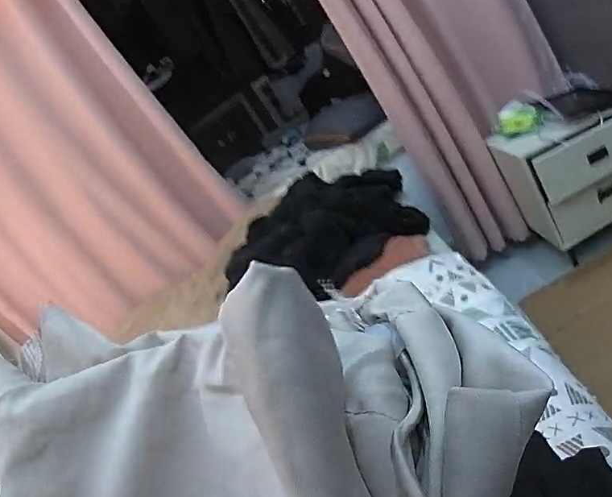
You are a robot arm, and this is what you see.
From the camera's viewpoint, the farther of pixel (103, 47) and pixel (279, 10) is pixel (279, 10).
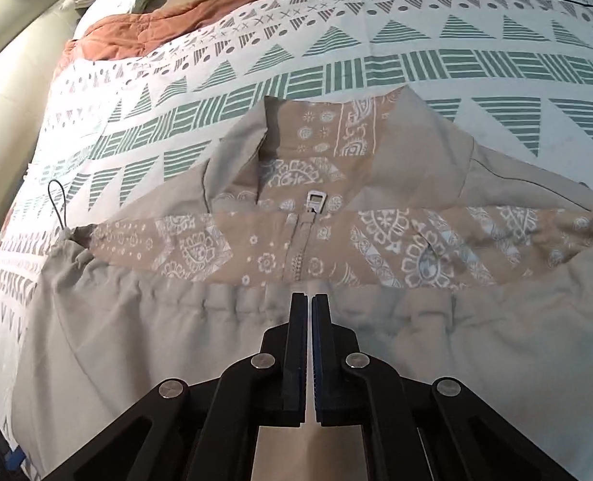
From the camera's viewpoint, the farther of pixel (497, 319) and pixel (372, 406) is pixel (497, 319).
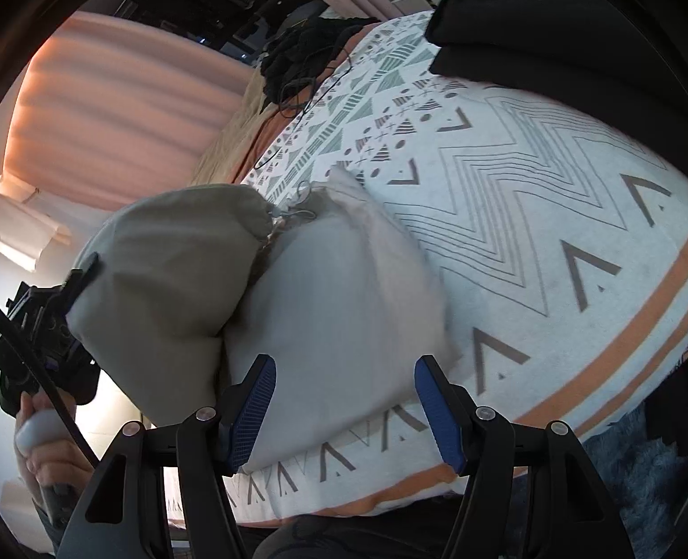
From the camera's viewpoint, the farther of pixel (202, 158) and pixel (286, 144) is pixel (202, 158).
